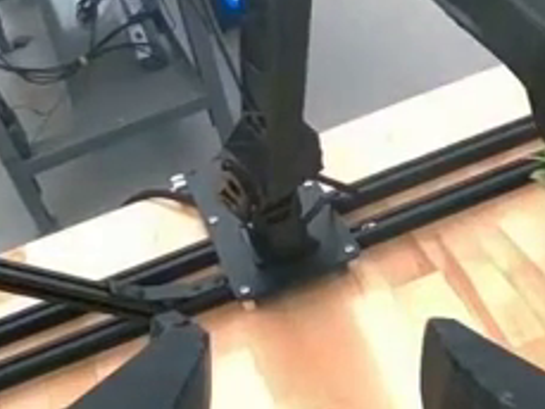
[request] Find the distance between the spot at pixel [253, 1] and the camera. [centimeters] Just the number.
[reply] 50.4
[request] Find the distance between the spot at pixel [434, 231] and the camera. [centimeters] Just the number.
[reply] 75.8
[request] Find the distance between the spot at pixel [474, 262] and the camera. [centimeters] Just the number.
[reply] 71.9
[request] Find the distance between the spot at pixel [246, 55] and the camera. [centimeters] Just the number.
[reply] 56.1
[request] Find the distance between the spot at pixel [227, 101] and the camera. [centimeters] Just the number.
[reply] 207.8
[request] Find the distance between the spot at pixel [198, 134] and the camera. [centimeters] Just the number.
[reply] 223.6
